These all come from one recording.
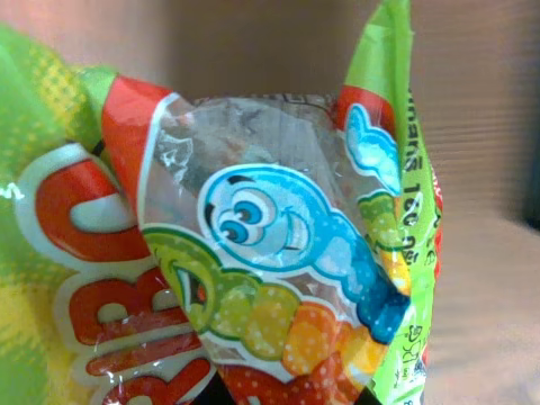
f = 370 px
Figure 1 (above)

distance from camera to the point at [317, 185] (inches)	2.7
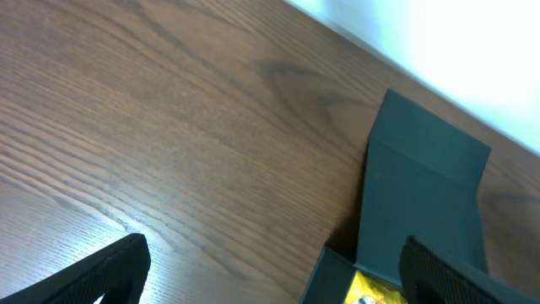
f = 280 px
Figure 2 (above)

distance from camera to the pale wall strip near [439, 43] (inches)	14.1
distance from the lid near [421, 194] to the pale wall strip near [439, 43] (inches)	8.0
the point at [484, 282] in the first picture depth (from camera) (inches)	7.2
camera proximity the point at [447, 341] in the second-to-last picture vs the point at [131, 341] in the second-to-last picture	point at [131, 341] in the second-to-last picture
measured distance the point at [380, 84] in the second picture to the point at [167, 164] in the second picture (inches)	12.3
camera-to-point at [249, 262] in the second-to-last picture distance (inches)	2.6
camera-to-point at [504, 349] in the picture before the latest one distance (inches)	7.8
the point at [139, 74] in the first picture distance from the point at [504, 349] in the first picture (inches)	9.1
